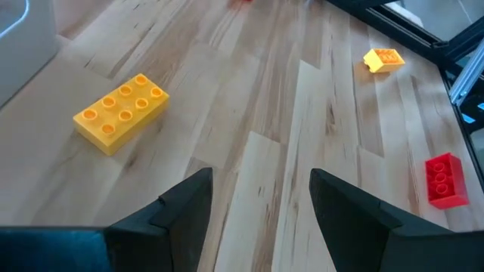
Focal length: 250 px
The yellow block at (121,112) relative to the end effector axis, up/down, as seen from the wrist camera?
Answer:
Up by 13 mm
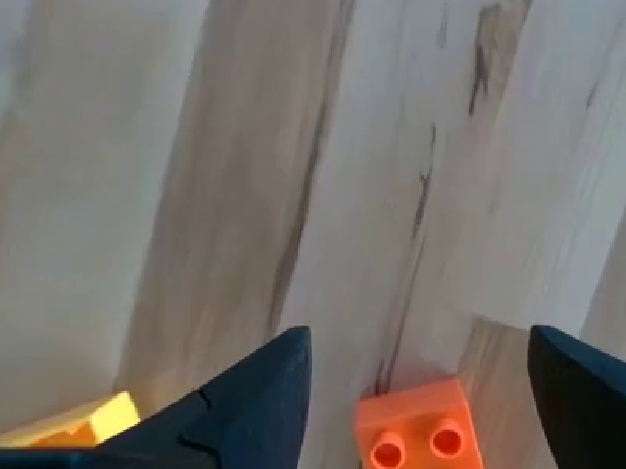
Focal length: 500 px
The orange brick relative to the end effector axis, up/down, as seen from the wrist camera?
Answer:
Down by 38 mm
